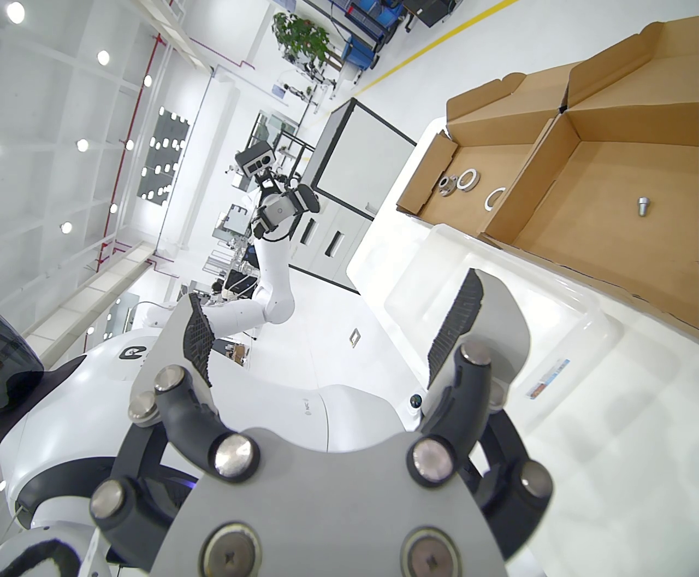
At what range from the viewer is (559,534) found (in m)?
0.252

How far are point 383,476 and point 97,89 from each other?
20.613 feet

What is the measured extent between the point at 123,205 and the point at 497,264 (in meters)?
7.030

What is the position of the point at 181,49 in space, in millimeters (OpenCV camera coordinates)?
(-2731, -4192, 4432)

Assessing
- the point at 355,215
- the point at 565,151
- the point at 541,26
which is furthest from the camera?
the point at 541,26

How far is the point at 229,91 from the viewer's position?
4.821m

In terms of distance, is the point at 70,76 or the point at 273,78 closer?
the point at 70,76

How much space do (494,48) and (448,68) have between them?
0.559m

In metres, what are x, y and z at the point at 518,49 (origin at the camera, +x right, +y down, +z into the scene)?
(1.202, -1.502, 1.515)

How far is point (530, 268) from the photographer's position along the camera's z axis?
0.307 metres

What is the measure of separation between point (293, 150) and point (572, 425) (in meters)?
4.803

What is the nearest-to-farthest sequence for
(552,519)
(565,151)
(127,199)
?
(552,519)
(565,151)
(127,199)

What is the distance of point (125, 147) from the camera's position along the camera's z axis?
5024 millimetres

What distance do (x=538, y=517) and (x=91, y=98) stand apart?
20.522ft

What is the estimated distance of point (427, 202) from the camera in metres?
0.693

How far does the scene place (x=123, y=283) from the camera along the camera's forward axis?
5253 millimetres

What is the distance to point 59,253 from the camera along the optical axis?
4.475 meters

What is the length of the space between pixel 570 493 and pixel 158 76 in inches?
277.15

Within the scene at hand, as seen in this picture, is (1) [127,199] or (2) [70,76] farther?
(1) [127,199]

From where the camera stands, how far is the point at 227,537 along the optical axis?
4.5 cm

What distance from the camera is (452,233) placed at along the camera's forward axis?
1.450 feet

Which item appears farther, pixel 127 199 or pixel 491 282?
pixel 127 199

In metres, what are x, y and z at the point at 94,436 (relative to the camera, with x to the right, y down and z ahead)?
(-0.280, 0.181, 0.293)
